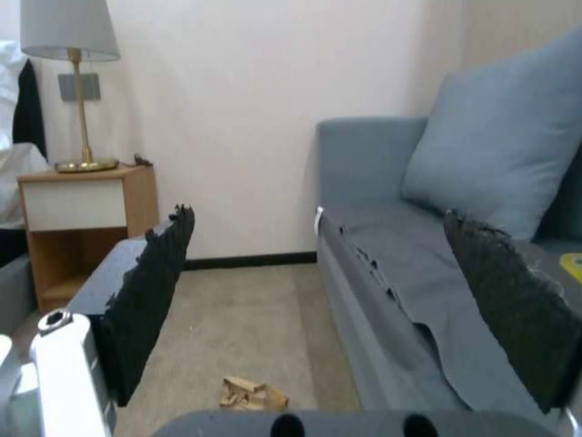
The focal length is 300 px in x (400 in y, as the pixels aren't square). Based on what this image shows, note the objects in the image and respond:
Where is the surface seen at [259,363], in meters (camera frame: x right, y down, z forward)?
(-0.104, 0.352, 0.957)

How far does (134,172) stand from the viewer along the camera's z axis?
4.147 ft

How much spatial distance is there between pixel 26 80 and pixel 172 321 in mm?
1087

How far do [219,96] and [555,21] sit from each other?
1.364 m

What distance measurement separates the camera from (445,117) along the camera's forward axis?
1.163 metres

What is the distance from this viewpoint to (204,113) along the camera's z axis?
1472mm

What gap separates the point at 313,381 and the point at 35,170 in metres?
1.397

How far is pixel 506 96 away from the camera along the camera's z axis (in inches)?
35.20

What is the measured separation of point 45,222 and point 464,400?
4.725ft

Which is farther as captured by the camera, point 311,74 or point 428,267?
point 311,74

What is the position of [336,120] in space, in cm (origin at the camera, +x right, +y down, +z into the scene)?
(21.7, -35.5, 141.7)

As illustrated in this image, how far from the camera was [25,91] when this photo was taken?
133.5 cm

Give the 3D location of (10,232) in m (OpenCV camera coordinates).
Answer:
(-1.101, 0.040, 1.145)

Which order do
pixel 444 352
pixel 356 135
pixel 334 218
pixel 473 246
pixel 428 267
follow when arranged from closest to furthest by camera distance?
pixel 473 246, pixel 444 352, pixel 428 267, pixel 334 218, pixel 356 135

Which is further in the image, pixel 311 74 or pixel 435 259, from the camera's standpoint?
pixel 311 74

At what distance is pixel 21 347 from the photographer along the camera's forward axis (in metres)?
1.038

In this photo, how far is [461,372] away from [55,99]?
5.862 ft

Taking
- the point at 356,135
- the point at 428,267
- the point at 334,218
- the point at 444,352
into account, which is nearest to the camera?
the point at 444,352

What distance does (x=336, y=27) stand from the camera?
1.452 m

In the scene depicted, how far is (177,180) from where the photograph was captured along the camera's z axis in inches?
59.54

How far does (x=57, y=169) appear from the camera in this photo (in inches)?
46.53

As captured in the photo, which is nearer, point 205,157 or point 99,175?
point 99,175

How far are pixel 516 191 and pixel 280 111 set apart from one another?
1.033 meters
